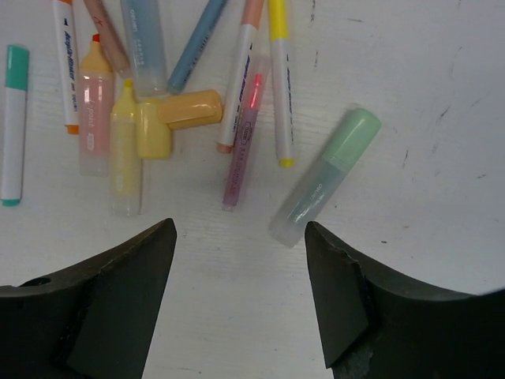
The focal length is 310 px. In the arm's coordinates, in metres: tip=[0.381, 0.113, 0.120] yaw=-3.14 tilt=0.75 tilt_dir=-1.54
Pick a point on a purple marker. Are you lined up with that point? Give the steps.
Purple marker: at (255, 88)
Where the gripper would land if lowered straight down: (248, 197)
Offset right in the image ≈ 0.005 m
Offset up in the image ≈ 0.082 m
Image right, in the arm's axes = (cos(yaw), sin(yaw)) = (cos(-3.14), sin(-3.14)) = (-1.000, -0.002)
Image up, in the arm's axes = (-sin(yaw), cos(yaw)) = (0.002, -1.000)
Move = offset right · image right + offset up · image up = 0.005 · (-1.000, -0.002) + 0.082 · (0.002, -1.000) = (-0.005, -0.082) m
Target = tip + move = (0.381, 0.113) + (-0.005, -0.082) = (0.376, 0.031) m
Length of the move = √((-0.005)² + (-0.082)²) = 0.082 m
Lined up (within 0.02 m)? 0.082 ≥ 0.02, so no
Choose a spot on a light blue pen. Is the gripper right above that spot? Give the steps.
Light blue pen: at (203, 29)
Where the gripper would land if lowered straight down: (248, 197)
Offset right in the image ≈ -0.033 m
Offset up in the image ≈ 0.123 m
Image right, in the arm's axes = (cos(yaw), sin(yaw)) = (cos(-3.14), sin(-3.14)) = (-1.000, -0.002)
Image up, in the arm's axes = (-sin(yaw), cos(yaw)) = (0.002, -1.000)
Move = offset right · image right + offset up · image up = -0.033 · (-1.000, -0.002) + 0.123 · (0.002, -1.000) = (0.033, -0.123) m
Target = tip + move = (0.381, 0.113) + (0.033, -0.123) = (0.414, -0.010) m
Length of the move = √(0.033² + (-0.123)²) = 0.127 m
Lined up (within 0.02 m)? 0.127 ≥ 0.02, so no
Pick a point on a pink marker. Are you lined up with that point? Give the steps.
Pink marker: at (97, 76)
Where the gripper would land if lowered straight down: (248, 197)
Offset right in the image ≈ -0.110 m
Offset up in the image ≈ 0.089 m
Image right, in the arm's axes = (cos(yaw), sin(yaw)) = (cos(-3.14), sin(-3.14)) = (-1.000, -0.002)
Image up, in the arm's axes = (-sin(yaw), cos(yaw)) = (0.002, -1.000)
Move = offset right · image right + offset up · image up = -0.110 · (-1.000, -0.002) + 0.089 · (0.002, -1.000) = (0.110, -0.089) m
Target = tip + move = (0.381, 0.113) + (0.110, -0.089) = (0.491, 0.024) m
Length of the move = √(0.110² + (-0.089)²) = 0.141 m
Lined up (within 0.02 m)? 0.141 ≥ 0.02, so no
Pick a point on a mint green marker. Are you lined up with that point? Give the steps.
Mint green marker: at (355, 133)
Where the gripper would land if lowered straight down: (248, 197)
Offset right in the image ≈ 0.078 m
Offset up in the image ≈ 0.050 m
Image right, in the arm's axes = (cos(yaw), sin(yaw)) = (cos(-3.14), sin(-3.14)) = (-1.000, -0.002)
Image up, in the arm's axes = (-sin(yaw), cos(yaw)) = (0.002, -1.000)
Move = offset right · image right + offset up · image up = 0.078 · (-1.000, -0.002) + 0.050 · (0.002, -1.000) = (-0.078, -0.050) m
Target = tip + move = (0.381, 0.113) + (-0.078, -0.050) = (0.303, 0.063) m
Length of the move = √((-0.078)² + (-0.050)²) = 0.093 m
Lined up (within 0.02 m)? 0.093 ≥ 0.02, so no
